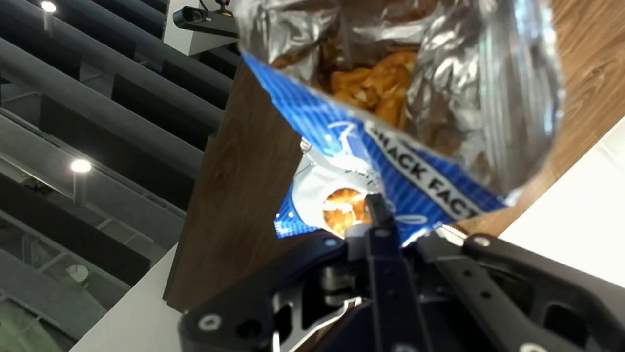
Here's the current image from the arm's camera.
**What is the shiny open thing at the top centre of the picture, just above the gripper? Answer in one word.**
Packet

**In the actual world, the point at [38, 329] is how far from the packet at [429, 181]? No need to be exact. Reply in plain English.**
Around 3.5 meters.

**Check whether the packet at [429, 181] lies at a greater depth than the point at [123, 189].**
no

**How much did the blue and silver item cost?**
I can't tell its price from the photo.

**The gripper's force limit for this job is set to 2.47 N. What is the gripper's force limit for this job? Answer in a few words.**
2.47 N

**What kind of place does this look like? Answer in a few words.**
Indoors, under a dark slatted ceiling

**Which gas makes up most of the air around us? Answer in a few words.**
Nitrogen

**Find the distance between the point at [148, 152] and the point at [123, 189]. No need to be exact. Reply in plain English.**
Approximately 0.4 meters.

